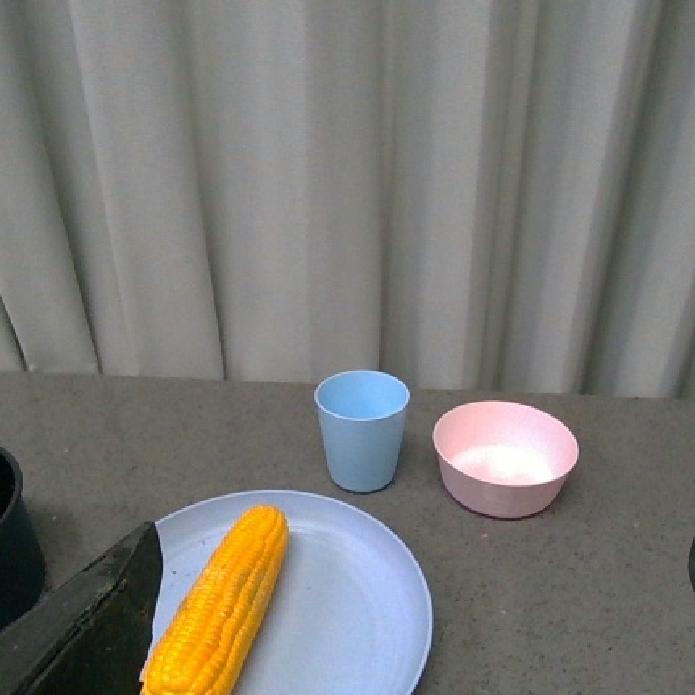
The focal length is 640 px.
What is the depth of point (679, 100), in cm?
57.2
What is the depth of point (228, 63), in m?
0.559
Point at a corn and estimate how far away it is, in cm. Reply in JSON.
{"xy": [195, 661], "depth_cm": 34.6}
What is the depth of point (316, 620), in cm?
42.6
